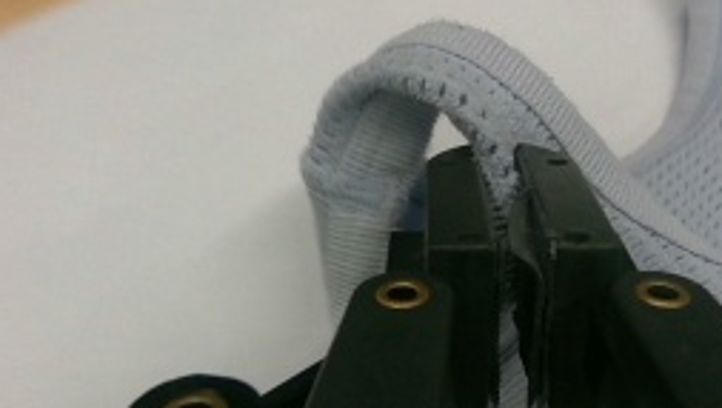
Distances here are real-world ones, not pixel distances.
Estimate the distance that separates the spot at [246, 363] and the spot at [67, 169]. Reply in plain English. About 7.8 cm, straight-line.
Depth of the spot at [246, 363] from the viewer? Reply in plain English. I'd estimate 13.9 cm.
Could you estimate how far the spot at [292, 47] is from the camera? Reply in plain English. I'd estimate 19.5 cm.
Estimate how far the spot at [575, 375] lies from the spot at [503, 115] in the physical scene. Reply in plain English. It's about 4.6 cm.
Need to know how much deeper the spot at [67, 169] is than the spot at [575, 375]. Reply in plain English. The spot at [67, 169] sits 9.8 cm further back.
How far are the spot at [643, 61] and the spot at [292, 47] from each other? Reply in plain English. Estimated: 10.6 cm.
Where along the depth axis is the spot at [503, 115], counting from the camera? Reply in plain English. Somewhere near 10.4 cm.
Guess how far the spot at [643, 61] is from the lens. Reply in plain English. It's 17.6 cm away.
